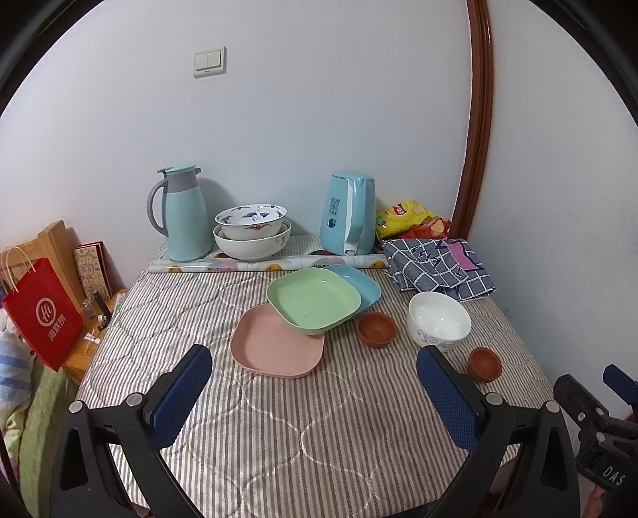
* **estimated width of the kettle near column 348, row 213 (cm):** 13.3
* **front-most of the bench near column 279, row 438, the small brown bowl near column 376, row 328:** bench
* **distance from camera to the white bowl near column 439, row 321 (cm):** 40.8
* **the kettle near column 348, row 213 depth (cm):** 54.5
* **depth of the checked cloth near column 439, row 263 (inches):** 21.2
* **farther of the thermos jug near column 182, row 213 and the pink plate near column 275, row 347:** thermos jug
